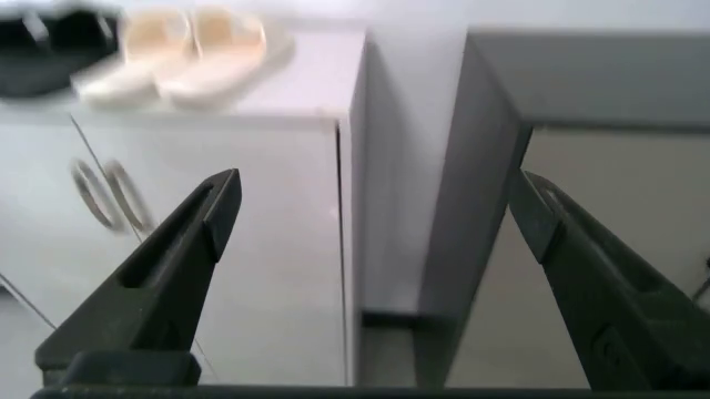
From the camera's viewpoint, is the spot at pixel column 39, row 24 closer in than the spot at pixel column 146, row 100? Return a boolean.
False
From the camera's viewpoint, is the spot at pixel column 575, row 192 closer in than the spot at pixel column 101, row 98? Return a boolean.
False
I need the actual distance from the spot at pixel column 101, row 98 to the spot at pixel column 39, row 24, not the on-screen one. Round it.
They're about 24 centimeters apart.
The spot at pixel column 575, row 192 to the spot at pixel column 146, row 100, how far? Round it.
About 43 centimeters, straight-line.
